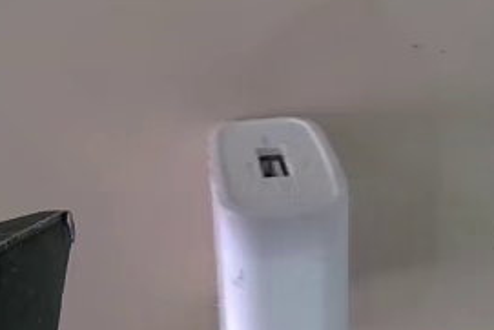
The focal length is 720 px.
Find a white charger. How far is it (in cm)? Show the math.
Location: (276, 175)
Endpoints: (218, 272), (347, 264)
Apparent span = sqrt((347 - 218)**2 + (272 - 264)**2) = 129 px
True span ~ 2.1 cm
Distance from the camera = focal length * true span / apparent span = 720 * 2.1 / 129 = 11.7 cm
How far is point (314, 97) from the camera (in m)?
0.147
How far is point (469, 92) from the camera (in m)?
0.148
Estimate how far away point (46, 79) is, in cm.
14.2
